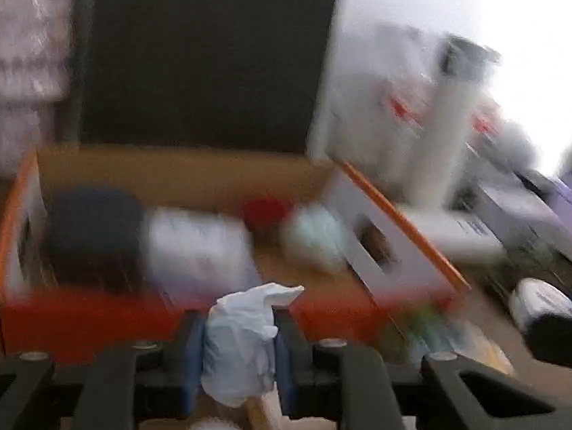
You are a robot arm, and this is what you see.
Toward which side of the frame must the orange cardboard box at (108,321) be moved to get to the white packet? Say left or right.
Answer: right
In image coordinates, is the dark pouch located right or left of the white packet?
Answer: left
To get to the crumpled white tissue, must the dark pouch move right or left in the picture?
Answer: right
Answer right or left: where is the dark pouch relative to the pale green ball in the photo?
Answer: left
Judging by the image, which way, down or up, should the black paper bag at (216,29) go to reach the crumpled white tissue?
Answer: down
Which horizontal direction in the frame leads the white packet to the white bottle?
Answer: right
Versus the crumpled white tissue, is the white bottle closer or farther in camera depth?
Answer: farther
Moving the white bottle horizontally to reach the black paper bag at (216,29): right or left?
Answer: left
